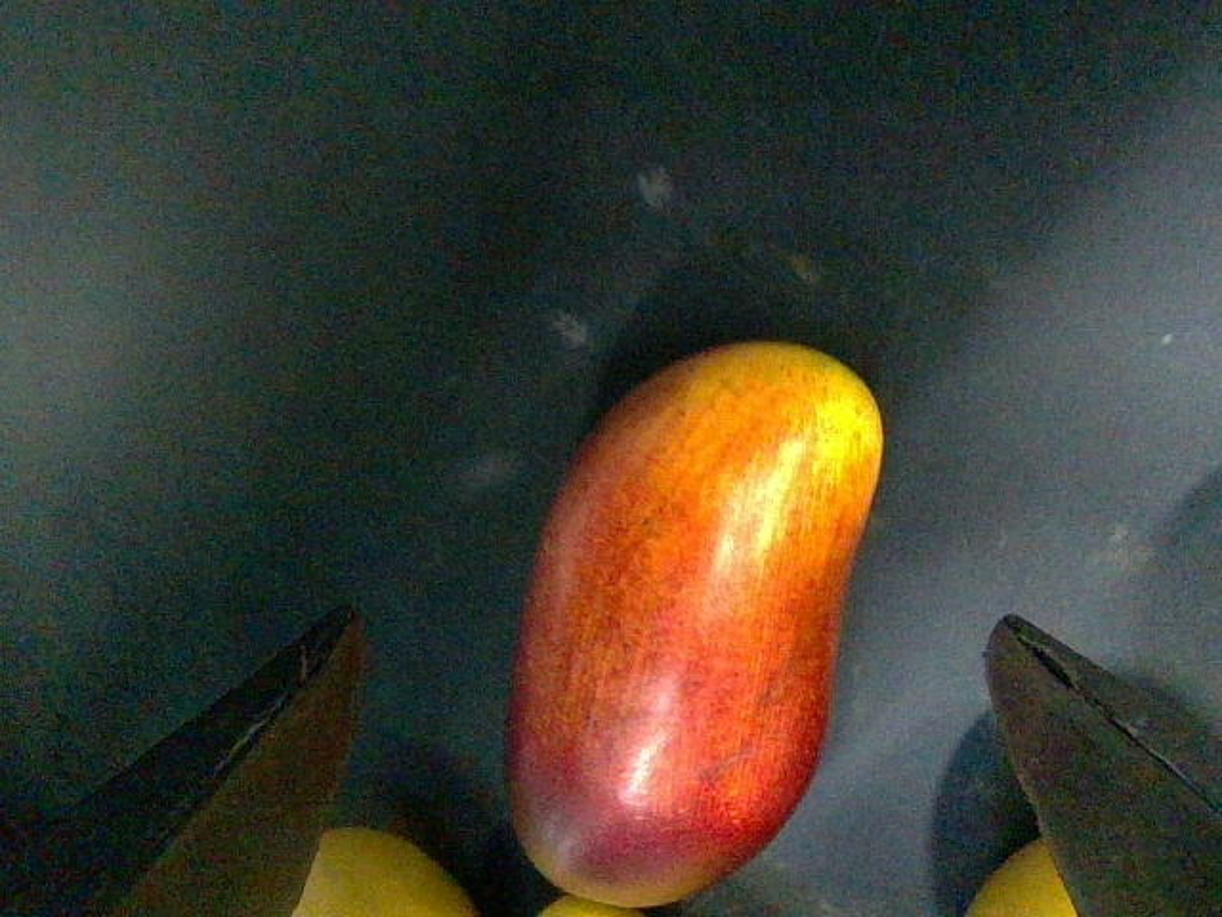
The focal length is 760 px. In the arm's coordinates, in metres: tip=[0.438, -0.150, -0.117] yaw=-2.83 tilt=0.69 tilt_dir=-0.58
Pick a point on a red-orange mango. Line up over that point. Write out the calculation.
Red-orange mango: at (688, 621)
Where the gripper would land: (732, 607)
Error right in the picture ≈ -0.006 m
Error up in the picture ≈ -0.002 m
Picture right, in the arm's axes = (cos(yaw), sin(yaw)) = (cos(-2.83), sin(-2.83)) = (-0.952, -0.307)
Picture up, in the arm's axes = (-sin(yaw), cos(yaw)) = (0.307, -0.952)
Move = error right · picture right + error up · picture up = -0.006 · (-0.952, -0.307) + (-0.002) · (0.307, -0.952) = (0.005, 0.004) m
Target = tip + move = (0.438, -0.150) + (0.005, 0.004) = (0.443, -0.146) m
Distance to move = √(0.005² + 0.004²) = 0.006 m
Lined up before the move (within 0.02 m)? 0.006 < 0.02, so yes
